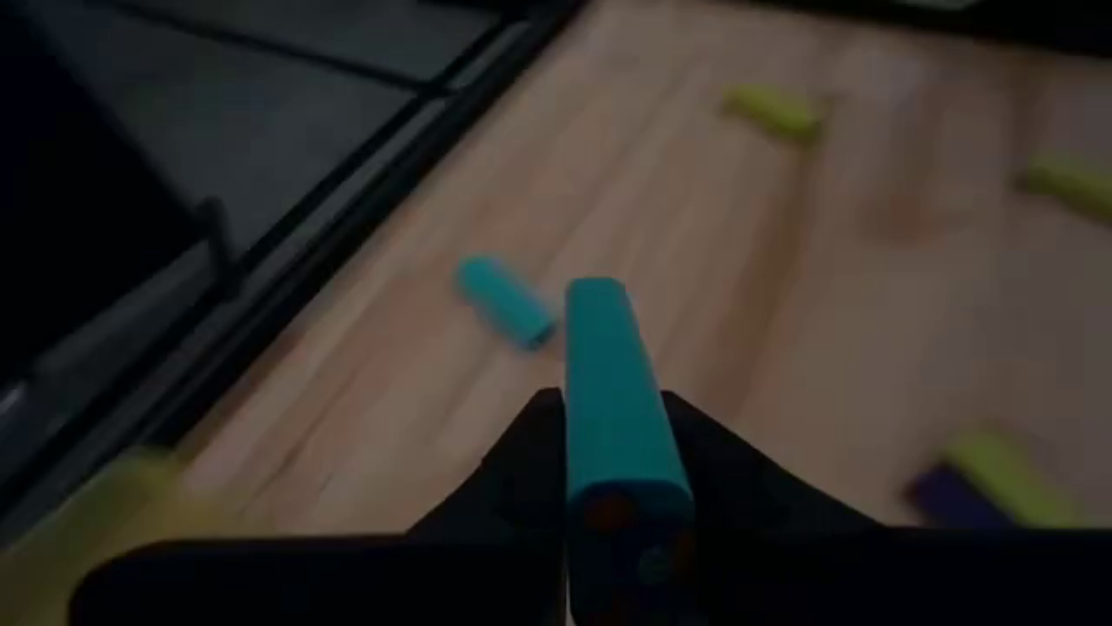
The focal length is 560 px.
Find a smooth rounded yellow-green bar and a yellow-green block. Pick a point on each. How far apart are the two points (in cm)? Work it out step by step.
Smooth rounded yellow-green bar: at (770, 106), depth: about 42.4 cm
Yellow-green block: at (986, 459), depth: about 26.1 cm
Difference across the image: about 23.0 cm
Depth difference = 42.4 - 26.1 = 16.3 cm
Straight-line distance = sqrt(difference across the image^2 + depth difference^2) = sqrt(23.0^2 + 16.3^2) = 28.2 cm
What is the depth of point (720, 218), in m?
0.380
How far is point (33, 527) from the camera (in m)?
0.255
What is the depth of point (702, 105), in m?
0.451
